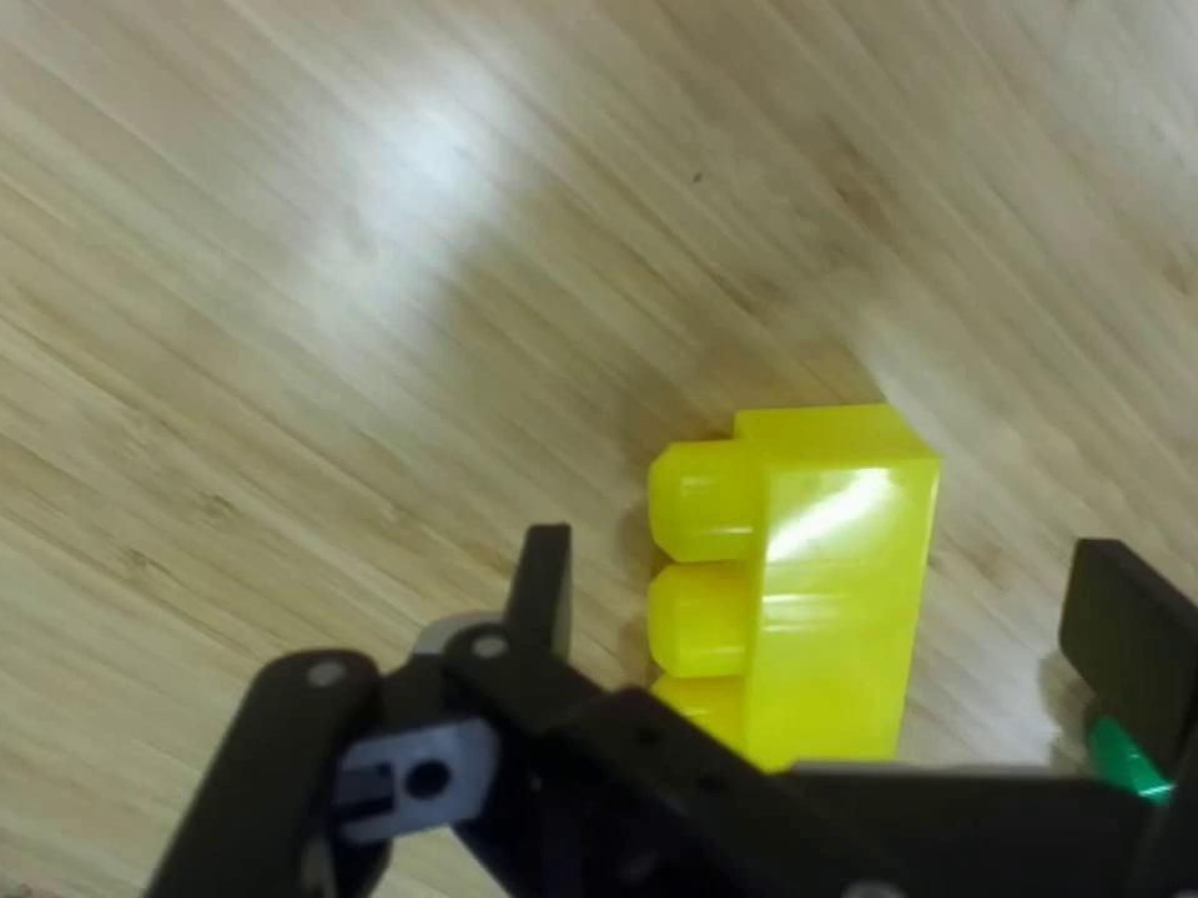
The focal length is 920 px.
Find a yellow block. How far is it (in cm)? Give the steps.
Position in the image: (790, 506)
Endpoints: (650, 586), (920, 586)
Span in pixels = 920 - 650 = 270 px
Physical span ≈ 5.8 cm
Depth = focal length × physical span / span in pixels = 920 × 5.8 / 270 = 19.8 cm
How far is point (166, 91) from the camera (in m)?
0.170
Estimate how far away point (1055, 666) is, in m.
0.254
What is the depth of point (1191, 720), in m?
0.126
